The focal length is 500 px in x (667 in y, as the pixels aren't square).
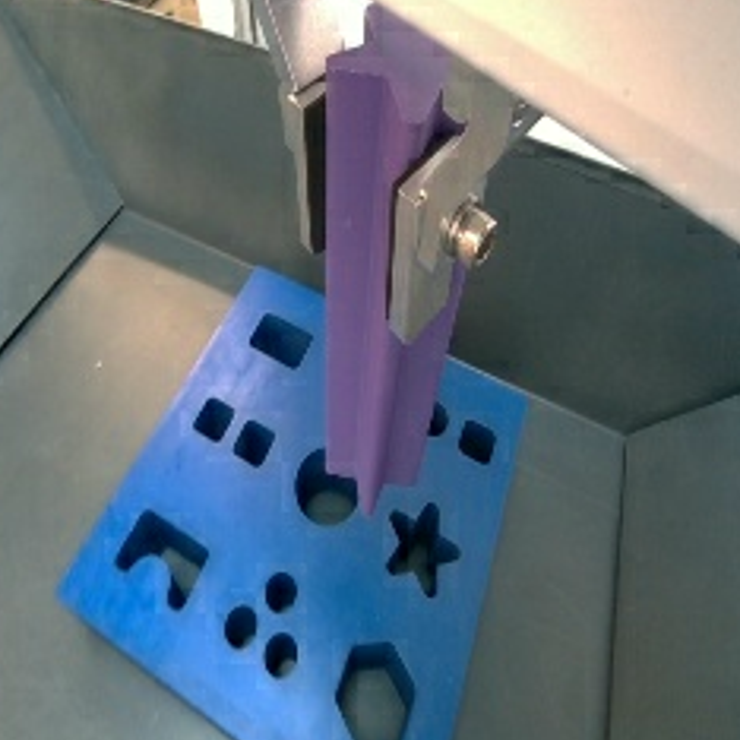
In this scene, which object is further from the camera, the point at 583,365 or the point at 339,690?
the point at 583,365

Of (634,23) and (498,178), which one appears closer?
(634,23)

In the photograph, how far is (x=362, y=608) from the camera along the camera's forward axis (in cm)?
28.9

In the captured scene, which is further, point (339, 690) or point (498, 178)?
point (498, 178)

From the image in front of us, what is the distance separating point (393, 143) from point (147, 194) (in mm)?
439

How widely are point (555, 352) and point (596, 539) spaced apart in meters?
0.110

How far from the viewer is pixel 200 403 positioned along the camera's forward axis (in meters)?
0.345

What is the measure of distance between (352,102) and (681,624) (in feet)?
1.031

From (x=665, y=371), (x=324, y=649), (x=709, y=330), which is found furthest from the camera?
(x=665, y=371)

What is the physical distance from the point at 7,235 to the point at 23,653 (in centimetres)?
27.5

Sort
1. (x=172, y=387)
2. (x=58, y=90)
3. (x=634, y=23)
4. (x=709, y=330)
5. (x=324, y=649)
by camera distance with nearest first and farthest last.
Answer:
1. (x=634, y=23)
2. (x=324, y=649)
3. (x=709, y=330)
4. (x=172, y=387)
5. (x=58, y=90)

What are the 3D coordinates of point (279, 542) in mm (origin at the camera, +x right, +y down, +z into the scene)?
(-56, 80, 303)

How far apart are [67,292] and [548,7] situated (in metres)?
0.489

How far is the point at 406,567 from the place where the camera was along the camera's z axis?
0.338 metres

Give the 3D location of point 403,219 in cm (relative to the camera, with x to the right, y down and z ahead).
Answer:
(0.7, -2.6, 11.2)

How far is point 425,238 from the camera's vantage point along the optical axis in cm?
11.2

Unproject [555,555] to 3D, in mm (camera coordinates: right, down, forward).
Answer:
(134, 100, 363)

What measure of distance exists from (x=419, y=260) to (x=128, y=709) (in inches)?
11.92

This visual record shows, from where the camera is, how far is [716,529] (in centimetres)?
31.8

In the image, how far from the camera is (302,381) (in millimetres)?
358

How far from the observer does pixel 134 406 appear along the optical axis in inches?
15.63

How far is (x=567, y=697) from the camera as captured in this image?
32.1 cm

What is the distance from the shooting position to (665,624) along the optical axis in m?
0.314
